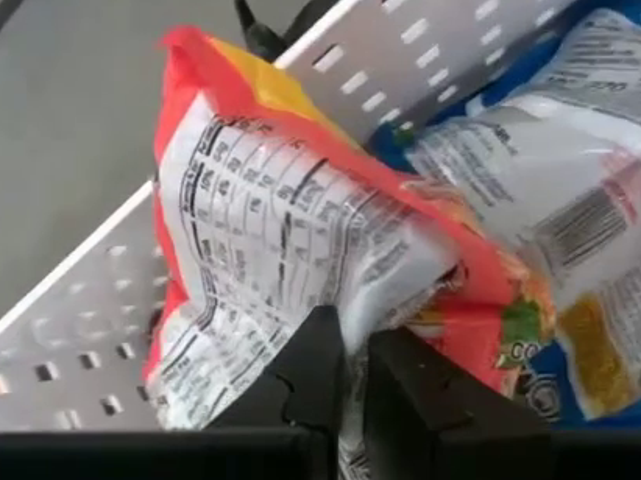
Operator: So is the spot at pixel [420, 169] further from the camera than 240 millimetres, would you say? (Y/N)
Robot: N
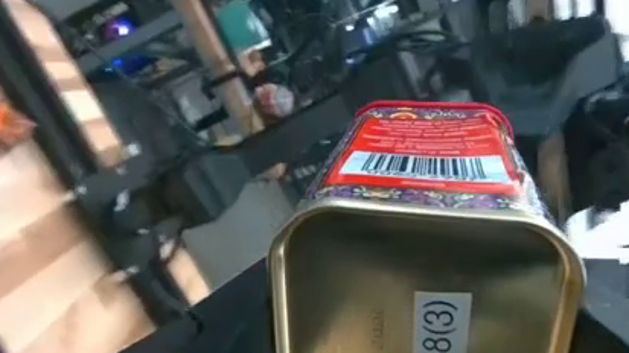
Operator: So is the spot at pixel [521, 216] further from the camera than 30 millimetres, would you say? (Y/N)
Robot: Y
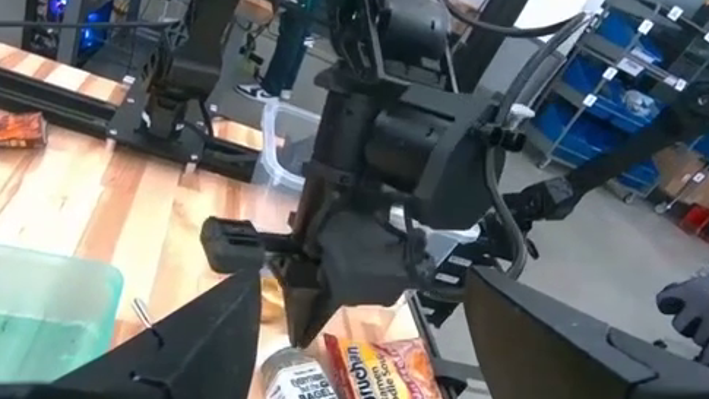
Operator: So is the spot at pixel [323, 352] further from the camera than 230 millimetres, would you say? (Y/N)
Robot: Y
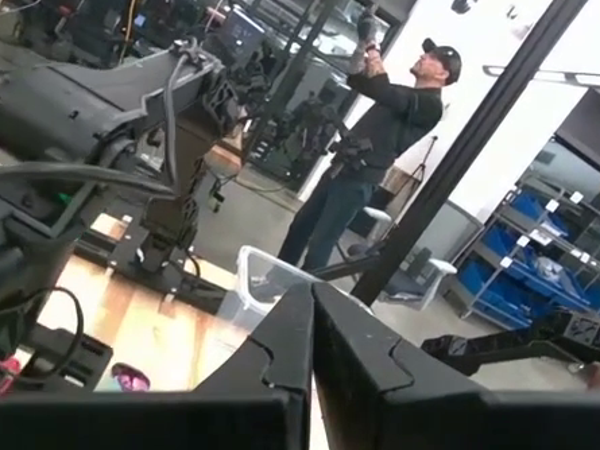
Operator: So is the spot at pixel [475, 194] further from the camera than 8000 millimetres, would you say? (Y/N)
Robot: N
